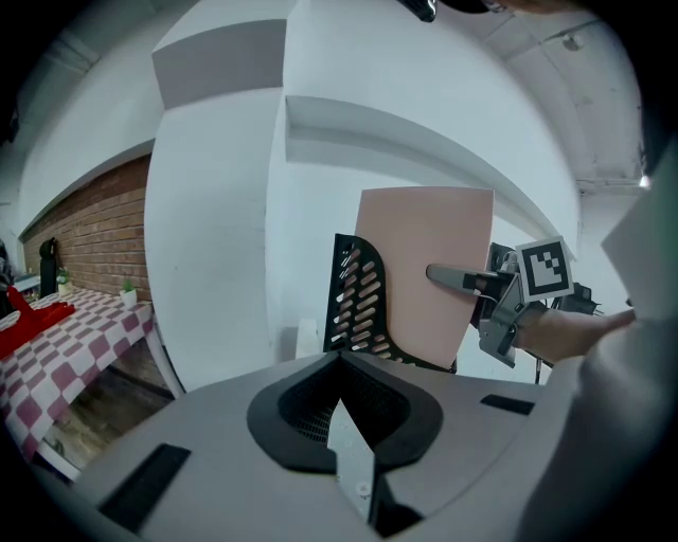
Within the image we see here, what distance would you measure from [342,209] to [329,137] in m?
0.282

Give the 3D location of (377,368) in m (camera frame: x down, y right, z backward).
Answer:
(0.055, 0.022, -0.081)

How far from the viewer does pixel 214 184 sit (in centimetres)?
31.1

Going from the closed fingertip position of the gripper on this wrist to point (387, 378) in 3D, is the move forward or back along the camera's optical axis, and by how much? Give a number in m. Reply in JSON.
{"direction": "back", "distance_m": 0.040}

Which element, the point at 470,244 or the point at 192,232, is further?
the point at 192,232

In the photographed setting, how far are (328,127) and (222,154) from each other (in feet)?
1.257

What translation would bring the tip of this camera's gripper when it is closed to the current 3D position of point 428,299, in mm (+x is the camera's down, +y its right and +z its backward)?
(-12, 128, -114)

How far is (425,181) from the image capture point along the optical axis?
58.5 cm

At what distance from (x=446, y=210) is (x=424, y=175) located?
1.759ft

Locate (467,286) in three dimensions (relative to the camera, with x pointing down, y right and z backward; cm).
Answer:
(1.8, 16.4, -17.1)

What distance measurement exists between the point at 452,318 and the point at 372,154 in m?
0.614

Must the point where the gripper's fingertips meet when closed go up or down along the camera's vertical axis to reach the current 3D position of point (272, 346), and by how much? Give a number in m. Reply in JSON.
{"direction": "down", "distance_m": 0.179}

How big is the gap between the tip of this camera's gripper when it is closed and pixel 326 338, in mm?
254

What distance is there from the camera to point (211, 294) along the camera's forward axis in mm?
368

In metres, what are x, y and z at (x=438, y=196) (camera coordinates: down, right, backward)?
(-0.117, 0.152, -0.210)

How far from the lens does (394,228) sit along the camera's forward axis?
25.7cm

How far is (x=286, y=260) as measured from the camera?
0.551m

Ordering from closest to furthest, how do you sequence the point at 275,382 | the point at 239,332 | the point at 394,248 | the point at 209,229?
1. the point at 275,382
2. the point at 394,248
3. the point at 209,229
4. the point at 239,332

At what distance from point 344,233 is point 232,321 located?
0.464 meters

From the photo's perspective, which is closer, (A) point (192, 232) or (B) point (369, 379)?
(B) point (369, 379)

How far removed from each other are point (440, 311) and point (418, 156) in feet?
2.231

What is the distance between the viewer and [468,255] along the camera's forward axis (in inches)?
7.32

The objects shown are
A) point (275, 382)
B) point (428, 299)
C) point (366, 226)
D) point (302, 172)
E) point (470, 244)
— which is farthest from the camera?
point (302, 172)

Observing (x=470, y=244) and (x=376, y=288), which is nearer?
(x=470, y=244)

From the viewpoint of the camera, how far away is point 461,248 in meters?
0.193

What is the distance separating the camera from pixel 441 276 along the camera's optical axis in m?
0.202

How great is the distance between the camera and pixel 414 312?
23.7 centimetres
